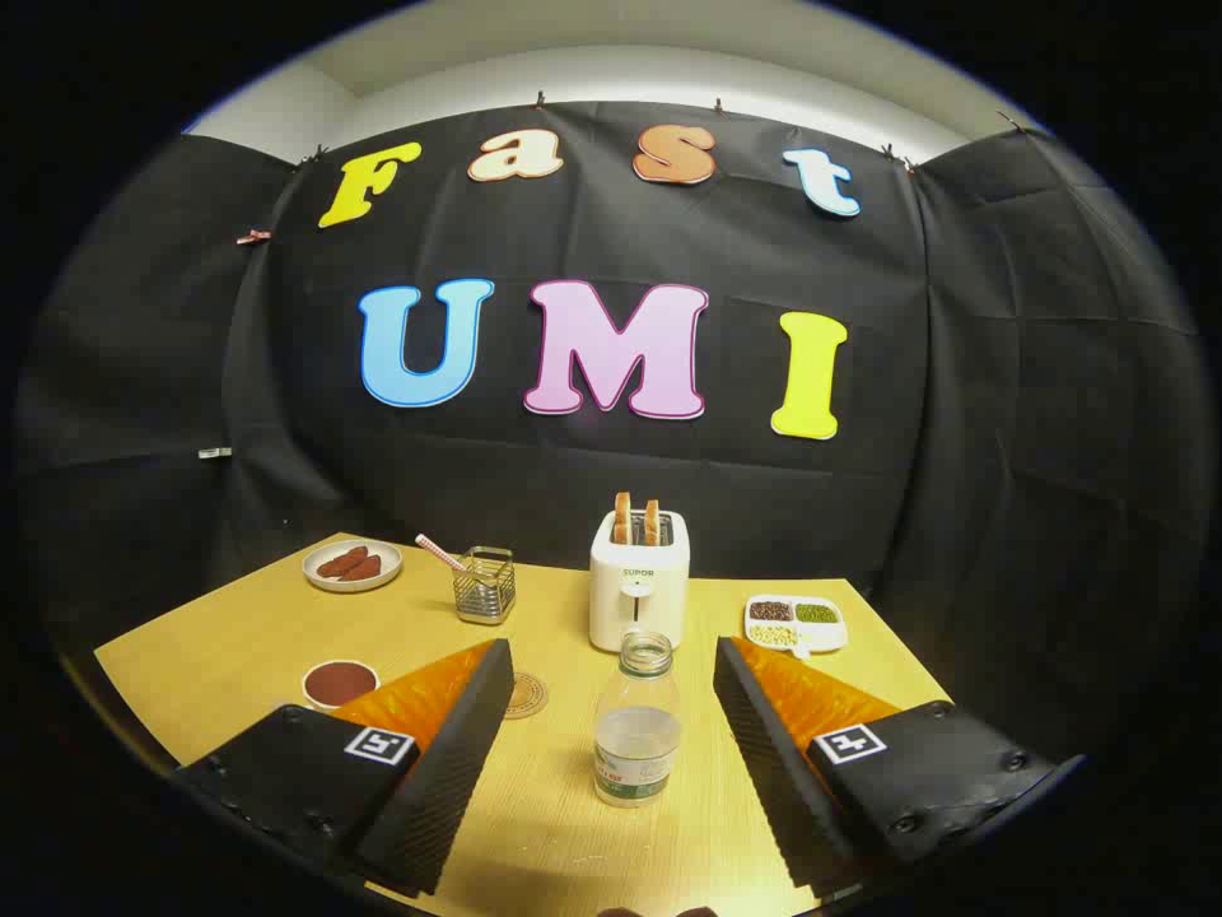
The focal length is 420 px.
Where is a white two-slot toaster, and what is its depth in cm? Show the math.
Position in the image: (639, 571)
Edge pixels: (590, 580), (686, 582)
Apparent size = √((686 − 590)² + (582 − 580)²) = 96 px
True size ≈ 11.5 cm
Depth = focal length × true size / apparent size = 420 × 11.5 / 96 = 50.3 cm
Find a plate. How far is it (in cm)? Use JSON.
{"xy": [345, 545], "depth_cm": 72.3}
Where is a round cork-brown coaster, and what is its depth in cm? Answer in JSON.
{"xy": [526, 702], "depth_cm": 37.7}
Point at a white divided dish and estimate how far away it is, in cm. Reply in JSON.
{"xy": [820, 638], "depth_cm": 50.2}
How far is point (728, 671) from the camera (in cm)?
12.1
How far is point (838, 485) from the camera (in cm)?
81.5
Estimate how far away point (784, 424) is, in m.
0.800
